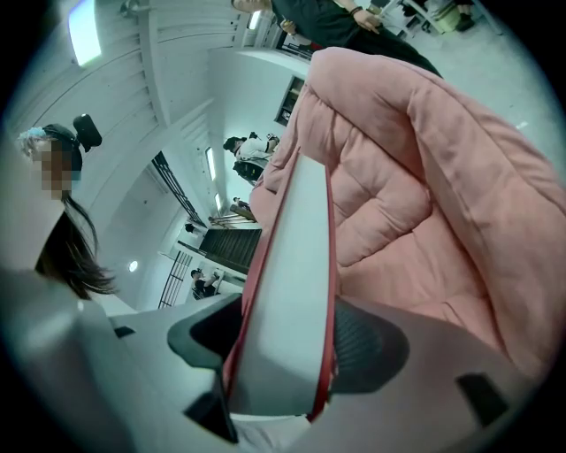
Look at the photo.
How far are the point at <359, 296> and the point at <401, 256> from each other?
Options: 157 mm | 74 mm | 35 mm | 16 mm
157 mm
Not the pixel distance, the real one: how far is the point at <384, 271> from the point at <164, 248>?
Options: 2722 mm | 6508 mm | 4209 mm
6508 mm
depth from camera for the point at <401, 256>
Options: 267 mm | 133 mm | 66 mm
267 mm
At what distance from the camera does the point at <238, 163> appear?
Options: 694 mm | 1287 mm | 374 mm
1287 mm
Is the point at <259, 323> further away from the camera than the point at <384, 271>?
Options: Yes | No
No
What distance is the point at <164, 248> from the camera at?
Options: 4286 mm | 2440 mm
4286 mm
